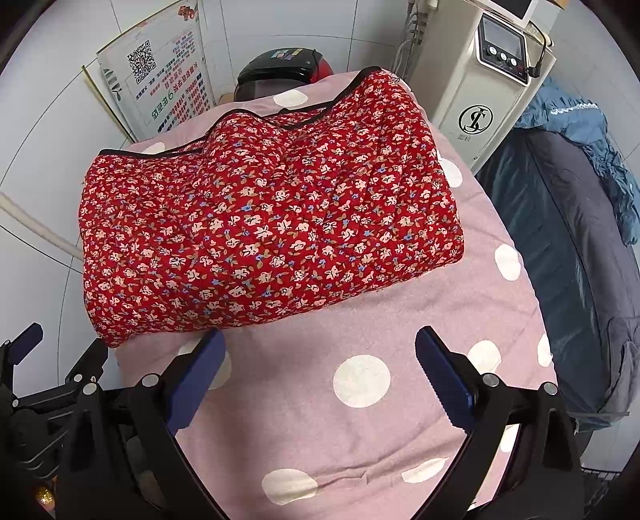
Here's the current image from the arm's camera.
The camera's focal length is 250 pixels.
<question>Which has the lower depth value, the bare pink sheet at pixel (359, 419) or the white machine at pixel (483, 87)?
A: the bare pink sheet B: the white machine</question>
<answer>A</answer>
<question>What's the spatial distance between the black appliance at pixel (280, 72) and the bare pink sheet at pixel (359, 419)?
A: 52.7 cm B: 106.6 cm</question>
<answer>B</answer>
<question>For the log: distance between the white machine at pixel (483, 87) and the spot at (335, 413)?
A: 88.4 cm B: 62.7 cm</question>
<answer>A</answer>
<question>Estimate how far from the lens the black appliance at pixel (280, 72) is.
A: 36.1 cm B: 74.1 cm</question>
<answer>B</answer>
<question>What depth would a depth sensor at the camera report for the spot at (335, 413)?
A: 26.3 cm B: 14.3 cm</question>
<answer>A</answer>
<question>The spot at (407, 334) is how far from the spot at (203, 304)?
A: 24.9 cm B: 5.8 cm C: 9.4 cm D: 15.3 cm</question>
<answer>A</answer>
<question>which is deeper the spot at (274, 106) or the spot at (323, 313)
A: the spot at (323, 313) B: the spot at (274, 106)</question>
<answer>B</answer>
